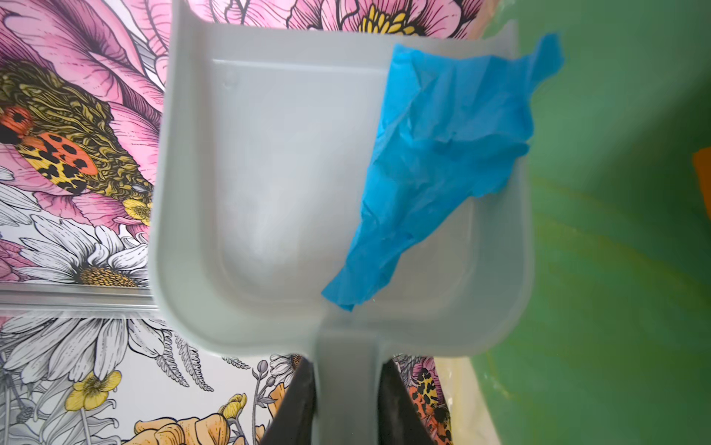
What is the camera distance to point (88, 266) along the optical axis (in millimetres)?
439

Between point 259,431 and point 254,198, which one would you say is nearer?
point 254,198

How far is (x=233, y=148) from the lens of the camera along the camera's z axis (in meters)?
0.104

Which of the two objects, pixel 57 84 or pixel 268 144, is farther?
pixel 57 84

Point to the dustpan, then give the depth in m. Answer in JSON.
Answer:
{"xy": [269, 173], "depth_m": 0.104}

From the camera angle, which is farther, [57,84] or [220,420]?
[220,420]

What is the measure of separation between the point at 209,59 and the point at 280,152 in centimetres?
4.4

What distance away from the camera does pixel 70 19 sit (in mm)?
187

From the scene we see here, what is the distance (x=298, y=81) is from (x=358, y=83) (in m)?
0.025

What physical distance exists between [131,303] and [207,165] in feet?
1.894

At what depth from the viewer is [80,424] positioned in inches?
15.80

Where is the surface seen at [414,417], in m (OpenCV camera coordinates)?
(0.017, 0.048, 0.063)

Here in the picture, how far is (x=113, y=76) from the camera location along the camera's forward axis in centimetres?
21.7

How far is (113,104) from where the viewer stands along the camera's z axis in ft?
0.772

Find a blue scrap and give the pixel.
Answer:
[434, 162]

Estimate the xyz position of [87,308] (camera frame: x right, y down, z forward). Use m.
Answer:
(-0.501, 0.171, 0.484)

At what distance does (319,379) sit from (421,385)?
1.948ft

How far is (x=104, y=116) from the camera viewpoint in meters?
0.243

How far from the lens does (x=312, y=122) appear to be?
4.14 inches
